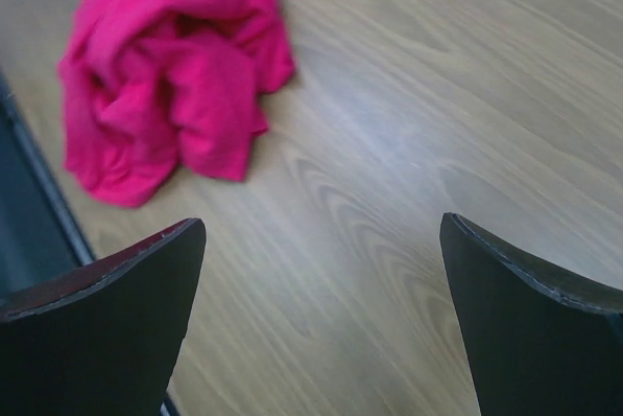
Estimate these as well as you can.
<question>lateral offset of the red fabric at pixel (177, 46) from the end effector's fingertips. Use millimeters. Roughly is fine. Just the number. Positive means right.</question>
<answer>-102</answer>
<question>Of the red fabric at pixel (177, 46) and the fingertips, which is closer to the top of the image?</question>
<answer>the red fabric at pixel (177, 46)</answer>
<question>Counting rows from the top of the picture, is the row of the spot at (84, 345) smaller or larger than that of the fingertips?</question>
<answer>larger</answer>
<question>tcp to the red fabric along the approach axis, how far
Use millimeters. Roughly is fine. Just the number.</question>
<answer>166</answer>
